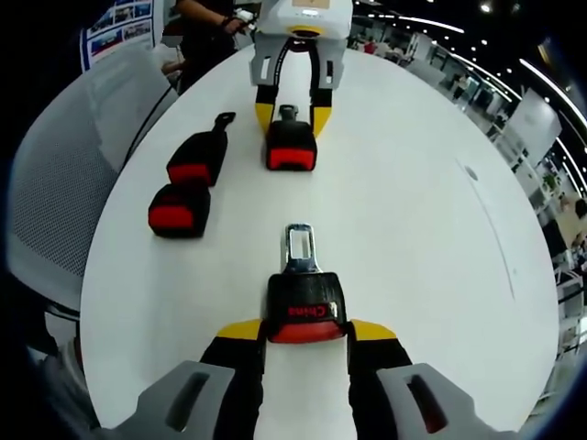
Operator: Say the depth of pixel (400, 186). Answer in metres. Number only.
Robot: 0.215
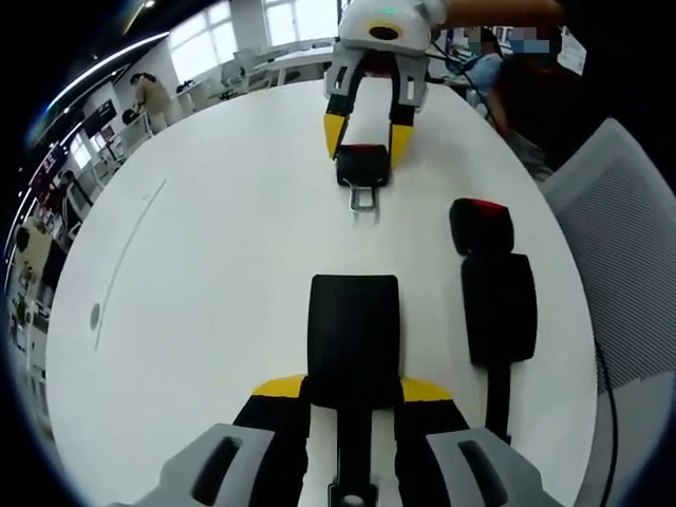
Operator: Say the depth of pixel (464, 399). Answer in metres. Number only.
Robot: 0.115
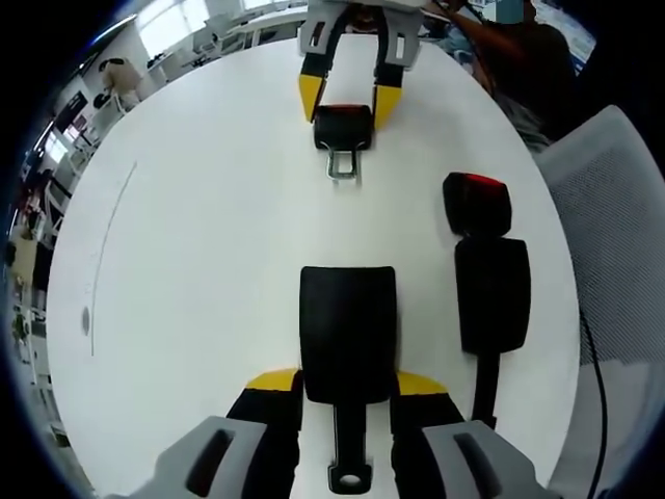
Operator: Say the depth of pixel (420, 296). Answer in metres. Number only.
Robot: 0.138
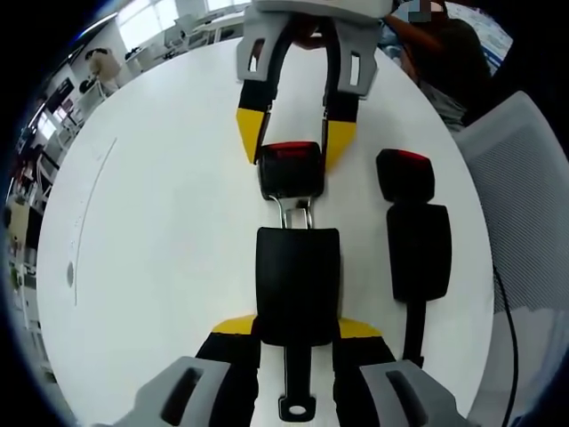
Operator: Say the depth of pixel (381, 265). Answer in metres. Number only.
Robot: 0.136
